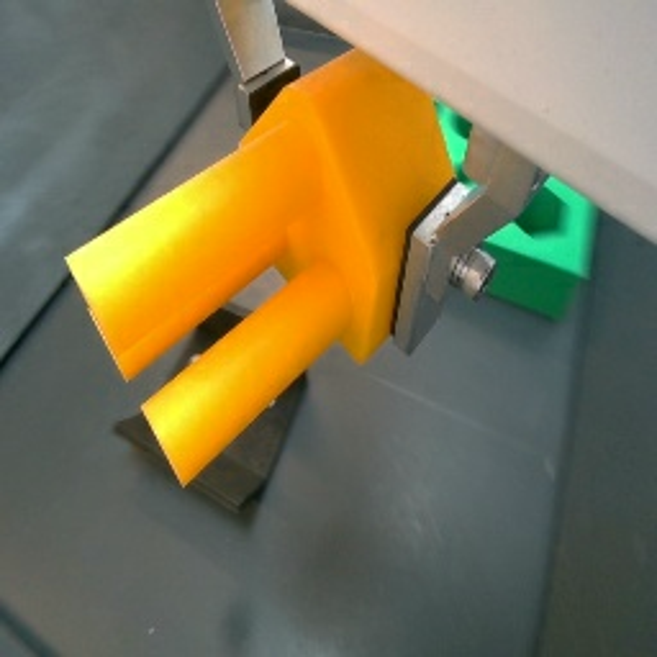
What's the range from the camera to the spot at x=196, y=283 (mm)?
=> The spot at x=196, y=283 sits about 109 millimetres away.
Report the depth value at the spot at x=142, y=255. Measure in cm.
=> 10.2 centimetres from the camera.
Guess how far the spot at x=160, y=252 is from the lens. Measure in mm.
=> 104 millimetres or so.
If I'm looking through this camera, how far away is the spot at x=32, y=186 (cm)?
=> Its depth is about 42.5 centimetres.
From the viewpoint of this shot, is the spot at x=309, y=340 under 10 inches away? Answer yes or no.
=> Yes.
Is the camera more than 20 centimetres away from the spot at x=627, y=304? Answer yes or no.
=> Yes.
